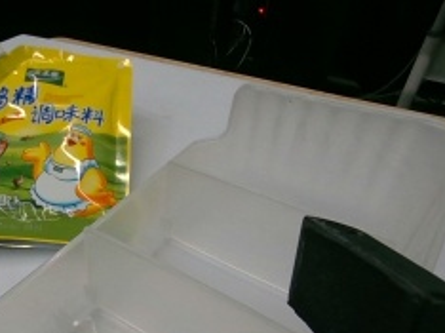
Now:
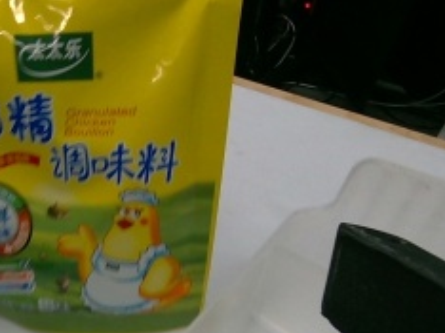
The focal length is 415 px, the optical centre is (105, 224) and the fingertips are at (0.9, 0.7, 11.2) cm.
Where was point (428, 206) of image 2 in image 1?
[294, 118]
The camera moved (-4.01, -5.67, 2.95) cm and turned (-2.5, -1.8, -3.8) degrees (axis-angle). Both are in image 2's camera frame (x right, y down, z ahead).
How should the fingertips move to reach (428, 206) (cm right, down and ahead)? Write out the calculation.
Match in image 1: (294, 118)
Lens distortion: small
Without the rotation = (294, 118) rotated by (2.5, 1.8, 3.8) degrees = (320, 110)
Disparity in x = 320 - 428 = -108 px
Pixels from centre = 320 - 105 = 215 px
Depth = (focal length * move right - pixels from centre * move ahead) / disparity = (415 * (-4.01) - 215 * 2.95) / (-108) = (-1664.15 - 634.25) / (-108) = -2298.4 / (-108) = 21.3 cm
Right of the camera ≈ 16.8 cm
Down from the camera ≈ -0.9 cm
Offset = (right, down, depth) - fingertips = (16.8, -0.9, 21.3) - (0.9, 0.7, 11.2) = (15.9, -1.6, 10.1) cm
Between the fingers? no
